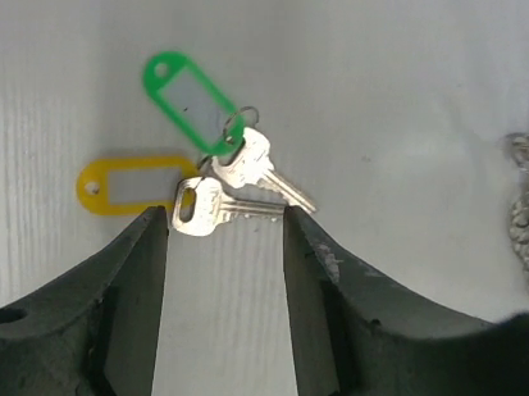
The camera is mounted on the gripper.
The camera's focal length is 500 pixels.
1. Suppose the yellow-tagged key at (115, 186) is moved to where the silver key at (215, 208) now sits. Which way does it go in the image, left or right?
right
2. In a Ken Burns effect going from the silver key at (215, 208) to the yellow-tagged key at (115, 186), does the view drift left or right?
left
